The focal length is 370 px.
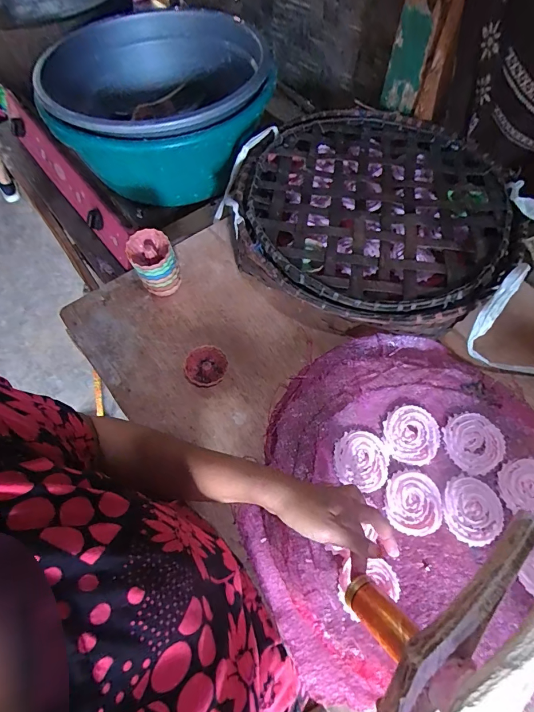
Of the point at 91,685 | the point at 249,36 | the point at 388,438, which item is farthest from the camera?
the point at 249,36

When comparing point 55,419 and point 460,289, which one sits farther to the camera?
point 460,289

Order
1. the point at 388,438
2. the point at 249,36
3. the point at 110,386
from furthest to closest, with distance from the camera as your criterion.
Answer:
1. the point at 249,36
2. the point at 110,386
3. the point at 388,438

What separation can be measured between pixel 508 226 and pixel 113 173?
0.666 meters

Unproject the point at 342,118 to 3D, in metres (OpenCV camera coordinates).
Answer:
(0.140, -0.436, 0.709)

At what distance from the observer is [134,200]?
759 mm

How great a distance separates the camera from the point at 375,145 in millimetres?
688

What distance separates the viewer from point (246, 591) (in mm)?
390

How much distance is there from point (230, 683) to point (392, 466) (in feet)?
1.016

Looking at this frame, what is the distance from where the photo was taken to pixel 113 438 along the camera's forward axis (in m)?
0.372

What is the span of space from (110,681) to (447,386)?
496 mm

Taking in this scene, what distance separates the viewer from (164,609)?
0.757 feet

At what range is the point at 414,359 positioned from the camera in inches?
21.53

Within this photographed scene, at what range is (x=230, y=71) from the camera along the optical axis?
896 mm

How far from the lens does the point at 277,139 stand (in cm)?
65.8

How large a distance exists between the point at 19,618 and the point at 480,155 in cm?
83.6

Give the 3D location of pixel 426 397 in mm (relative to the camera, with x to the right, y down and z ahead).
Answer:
(225, 60, 519)

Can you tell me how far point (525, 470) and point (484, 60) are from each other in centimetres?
58.5

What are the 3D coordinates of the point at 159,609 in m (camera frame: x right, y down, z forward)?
(-0.068, 0.163, 0.228)

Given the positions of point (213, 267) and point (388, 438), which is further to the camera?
point (213, 267)

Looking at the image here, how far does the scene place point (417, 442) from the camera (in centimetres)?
49.0

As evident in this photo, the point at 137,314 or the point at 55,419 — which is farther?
the point at 137,314

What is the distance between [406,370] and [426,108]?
1.652 ft
